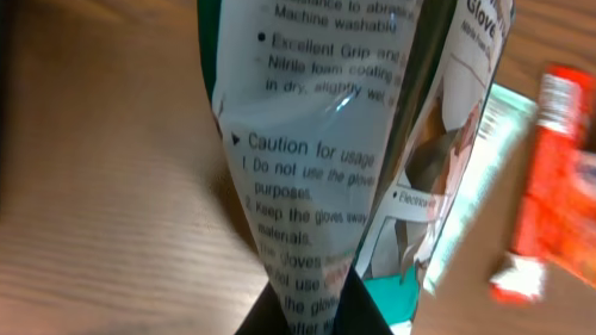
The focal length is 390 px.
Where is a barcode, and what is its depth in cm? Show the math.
Pixel: (559, 93)
Endpoints: (554, 130), (561, 79)
Span in the image = √((561 - 554)² + (130 - 79)²) = 51 px
Physical span ≈ 3.3 cm
Depth = focal length × physical span / span in the image = 390 × 3.3 / 51 = 25.2 cm
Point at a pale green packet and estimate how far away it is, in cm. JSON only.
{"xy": [509, 113], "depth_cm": 24.6}
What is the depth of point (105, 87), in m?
0.228
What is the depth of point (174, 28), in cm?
22.6
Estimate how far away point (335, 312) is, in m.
0.073
